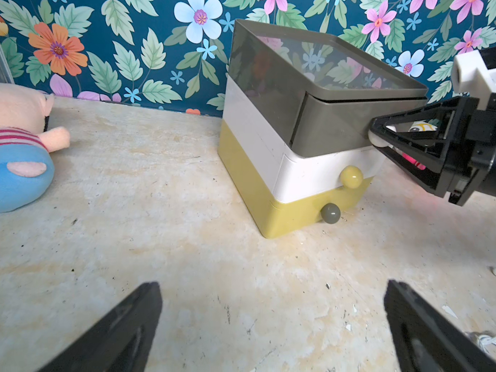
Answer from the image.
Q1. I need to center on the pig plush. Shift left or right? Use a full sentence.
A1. From the hand's current position, the pig plush is to the left.

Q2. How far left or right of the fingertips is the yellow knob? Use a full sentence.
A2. The lateral move that lines the hand up with the yellow knob is 9.4cm to the right.

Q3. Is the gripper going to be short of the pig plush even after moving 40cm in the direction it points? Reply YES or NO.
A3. NO

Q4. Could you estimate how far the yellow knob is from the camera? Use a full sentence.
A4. The scene depth at the yellow knob is 31.1cm.

